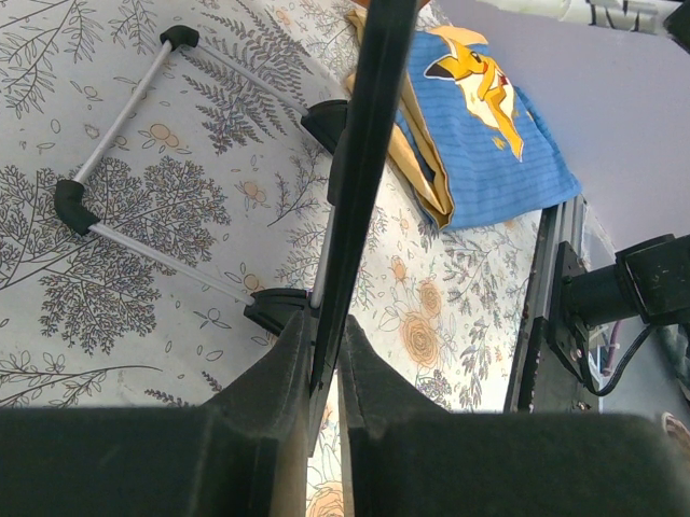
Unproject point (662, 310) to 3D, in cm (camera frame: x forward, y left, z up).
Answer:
(46.5, -31.6, -5.2)

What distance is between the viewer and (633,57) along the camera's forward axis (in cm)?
66.2

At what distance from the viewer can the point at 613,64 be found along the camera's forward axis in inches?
26.60

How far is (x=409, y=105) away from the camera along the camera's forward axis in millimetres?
409

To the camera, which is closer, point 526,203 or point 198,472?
point 198,472

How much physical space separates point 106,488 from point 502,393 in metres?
0.406

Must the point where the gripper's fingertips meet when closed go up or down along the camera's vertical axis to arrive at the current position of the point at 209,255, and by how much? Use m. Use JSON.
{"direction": "up", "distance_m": 0.022}

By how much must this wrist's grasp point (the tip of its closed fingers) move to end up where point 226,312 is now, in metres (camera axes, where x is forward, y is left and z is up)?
(0.089, 0.055, -0.008)

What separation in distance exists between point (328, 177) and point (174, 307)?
6.37 inches

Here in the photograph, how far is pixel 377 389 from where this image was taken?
0.085 meters

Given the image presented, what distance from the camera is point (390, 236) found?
36.5 centimetres

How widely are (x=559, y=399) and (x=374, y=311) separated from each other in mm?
256

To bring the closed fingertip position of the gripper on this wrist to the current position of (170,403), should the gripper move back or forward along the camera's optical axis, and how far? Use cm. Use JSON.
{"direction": "forward", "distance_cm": 5.3}

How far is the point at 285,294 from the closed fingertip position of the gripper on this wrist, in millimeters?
108

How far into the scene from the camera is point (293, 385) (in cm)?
8.7

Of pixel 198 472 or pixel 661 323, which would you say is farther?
pixel 661 323

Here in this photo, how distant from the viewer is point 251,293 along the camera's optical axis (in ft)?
0.831

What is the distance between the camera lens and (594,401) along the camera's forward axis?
0.515 m

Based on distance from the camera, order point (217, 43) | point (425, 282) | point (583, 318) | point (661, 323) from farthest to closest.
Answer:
1. point (583, 318)
2. point (661, 323)
3. point (425, 282)
4. point (217, 43)

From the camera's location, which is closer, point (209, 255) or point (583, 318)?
point (209, 255)

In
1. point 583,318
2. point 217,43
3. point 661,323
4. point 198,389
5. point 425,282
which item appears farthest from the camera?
point 583,318

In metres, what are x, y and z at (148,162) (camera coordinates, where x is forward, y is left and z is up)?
(0.238, 0.102, 0.050)

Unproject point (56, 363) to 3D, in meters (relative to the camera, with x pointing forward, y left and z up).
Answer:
(0.177, 0.113, -0.041)

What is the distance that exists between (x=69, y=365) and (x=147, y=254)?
61mm

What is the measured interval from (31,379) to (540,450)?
0.193 meters

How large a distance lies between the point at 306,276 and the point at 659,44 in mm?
652

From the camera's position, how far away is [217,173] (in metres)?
0.267
